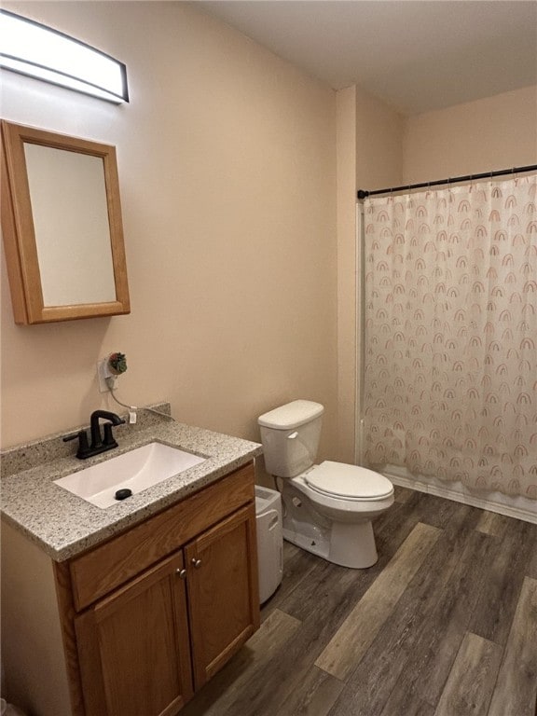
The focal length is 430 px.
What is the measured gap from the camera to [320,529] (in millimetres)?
2271

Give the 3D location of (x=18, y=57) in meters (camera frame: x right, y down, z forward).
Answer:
(-0.72, -0.86, 1.24)

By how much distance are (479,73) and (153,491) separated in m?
2.84

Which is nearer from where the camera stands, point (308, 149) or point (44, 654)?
point (44, 654)

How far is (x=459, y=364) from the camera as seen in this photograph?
2.59 m

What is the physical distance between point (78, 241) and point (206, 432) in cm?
81

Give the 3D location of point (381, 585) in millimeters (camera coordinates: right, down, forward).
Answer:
(535, 1077, 2039)

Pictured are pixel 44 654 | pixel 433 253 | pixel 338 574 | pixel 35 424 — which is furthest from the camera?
pixel 433 253

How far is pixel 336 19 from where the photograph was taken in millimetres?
1901

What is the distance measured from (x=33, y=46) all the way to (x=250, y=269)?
1.18m

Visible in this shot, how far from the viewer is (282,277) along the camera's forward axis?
2.39 m

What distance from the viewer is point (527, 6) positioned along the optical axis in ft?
6.12

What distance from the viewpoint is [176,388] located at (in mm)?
1859

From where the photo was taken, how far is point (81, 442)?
1472mm

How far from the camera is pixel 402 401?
285 cm

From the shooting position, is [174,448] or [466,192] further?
[466,192]

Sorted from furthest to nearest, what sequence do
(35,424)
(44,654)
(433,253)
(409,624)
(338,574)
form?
(433,253) → (338,574) → (409,624) → (35,424) → (44,654)

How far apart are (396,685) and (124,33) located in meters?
2.54

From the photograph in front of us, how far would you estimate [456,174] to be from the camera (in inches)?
121

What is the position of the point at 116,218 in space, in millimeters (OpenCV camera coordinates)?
(-527, -482, 1493)

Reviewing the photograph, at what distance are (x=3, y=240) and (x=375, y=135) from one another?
7.95 ft

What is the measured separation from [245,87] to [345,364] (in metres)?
1.71

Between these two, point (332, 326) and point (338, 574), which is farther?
point (332, 326)
